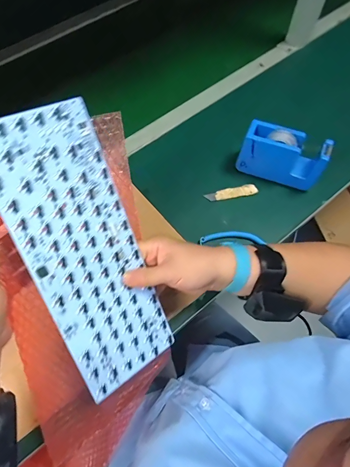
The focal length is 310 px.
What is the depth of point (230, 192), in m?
0.529
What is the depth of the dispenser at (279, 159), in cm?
51.4
